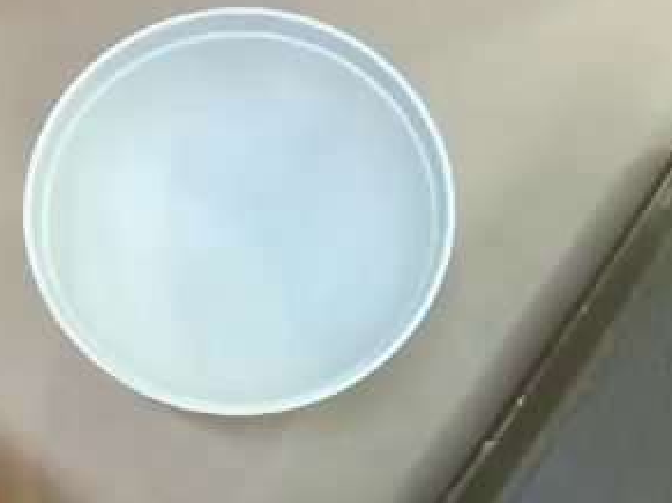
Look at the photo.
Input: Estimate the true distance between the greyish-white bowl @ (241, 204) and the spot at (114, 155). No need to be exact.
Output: roughly 43 mm
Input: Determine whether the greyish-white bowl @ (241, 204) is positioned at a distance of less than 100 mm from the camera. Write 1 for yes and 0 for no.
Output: 0
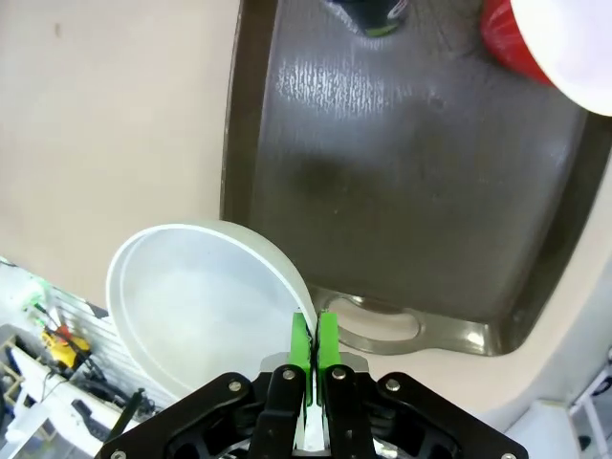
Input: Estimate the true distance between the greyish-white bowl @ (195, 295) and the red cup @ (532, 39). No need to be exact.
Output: roughly 206 mm
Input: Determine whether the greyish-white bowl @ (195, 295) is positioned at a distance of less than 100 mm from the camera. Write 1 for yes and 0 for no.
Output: 0
